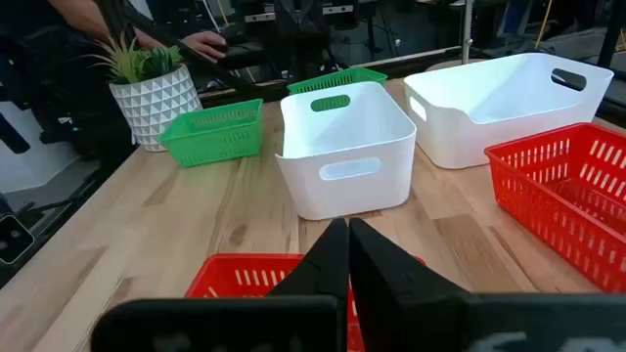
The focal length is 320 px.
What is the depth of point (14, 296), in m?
0.314
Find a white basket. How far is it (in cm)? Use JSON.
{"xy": [481, 104], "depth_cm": 46.8}
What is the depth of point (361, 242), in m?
0.085
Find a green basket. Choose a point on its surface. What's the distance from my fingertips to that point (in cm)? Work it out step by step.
Where the fingertips would meet: pixel (350, 230), depth ≈ 10.9 cm
Green basket: pixel (213, 135), depth ≈ 44.9 cm
Forward = object depth − fingertip depth = 44.9 − 10.9 = 34.0 cm
Right of the fingertips ≈ -16.1 cm
Down from the fingertips ≈ -7.7 cm
Straight-line distance = √(forward² + right² + down²) = √(34.0² + (-16.1)² + (-7.7)²) = 38.4 cm
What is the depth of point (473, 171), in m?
0.365
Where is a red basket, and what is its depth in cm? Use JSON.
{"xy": [558, 167], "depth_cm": 31.6}
